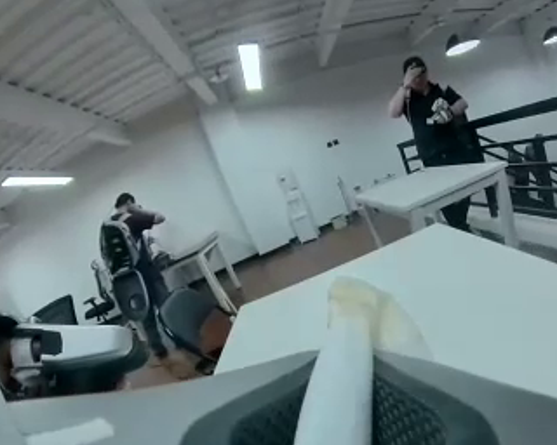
**If you measured from the camera, would the person at <429, 115> or point <305, 30> be closer?**
The person at <429, 115>.

**Point <467, 7>: more than 2 metres from the lens or not?**
Yes.

**Estimate the distance between the camera and point <324, 202>. Use m. Round it.**
3.9 metres.

**depth from camera for point <446, 252>
Use m. Round it.**
0.4 metres.

